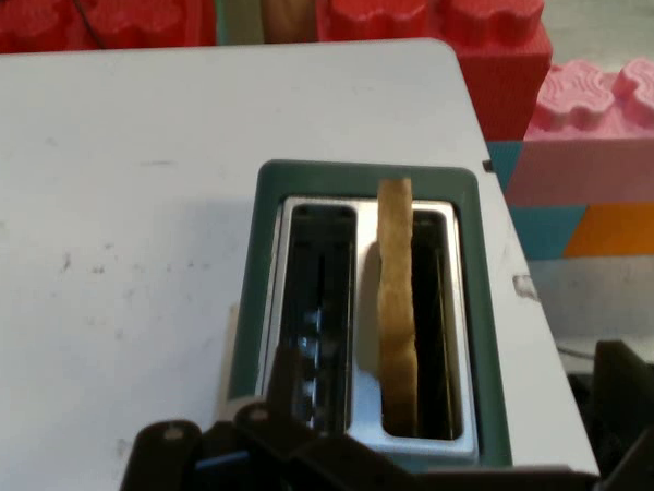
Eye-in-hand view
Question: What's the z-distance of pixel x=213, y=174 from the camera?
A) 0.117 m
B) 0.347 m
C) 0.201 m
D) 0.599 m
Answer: D) 0.599 m

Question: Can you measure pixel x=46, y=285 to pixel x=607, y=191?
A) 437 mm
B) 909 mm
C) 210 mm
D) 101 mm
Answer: B) 909 mm

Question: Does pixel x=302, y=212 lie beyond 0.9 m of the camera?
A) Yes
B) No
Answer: B) No

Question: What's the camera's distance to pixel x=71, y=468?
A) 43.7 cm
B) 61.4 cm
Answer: A) 43.7 cm

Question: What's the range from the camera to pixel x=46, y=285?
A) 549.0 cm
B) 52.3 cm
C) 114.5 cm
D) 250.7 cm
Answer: B) 52.3 cm

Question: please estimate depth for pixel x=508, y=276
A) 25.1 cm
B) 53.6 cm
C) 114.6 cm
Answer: B) 53.6 cm

